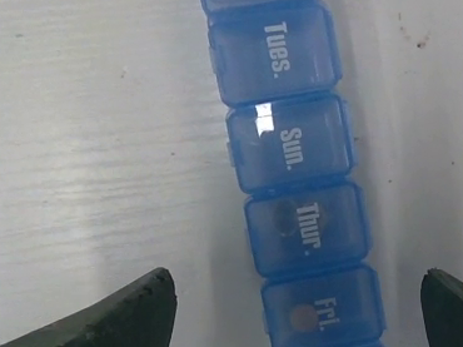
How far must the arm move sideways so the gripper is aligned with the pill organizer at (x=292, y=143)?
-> Left by 0.002m.
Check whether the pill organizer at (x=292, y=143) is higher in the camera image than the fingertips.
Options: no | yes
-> yes
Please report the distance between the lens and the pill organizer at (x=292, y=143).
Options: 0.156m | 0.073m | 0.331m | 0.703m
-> 0.156m
